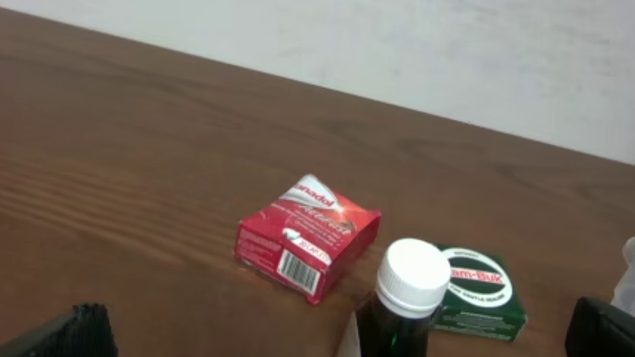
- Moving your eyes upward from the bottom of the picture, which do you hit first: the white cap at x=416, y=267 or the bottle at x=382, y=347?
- The bottle
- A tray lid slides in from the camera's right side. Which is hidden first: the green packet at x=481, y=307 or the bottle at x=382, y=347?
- The green packet
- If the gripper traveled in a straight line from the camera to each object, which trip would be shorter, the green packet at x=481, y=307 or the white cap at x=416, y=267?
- The white cap
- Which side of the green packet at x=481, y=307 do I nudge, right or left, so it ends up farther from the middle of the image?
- Left
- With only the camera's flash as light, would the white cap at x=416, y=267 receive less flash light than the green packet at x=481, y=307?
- No
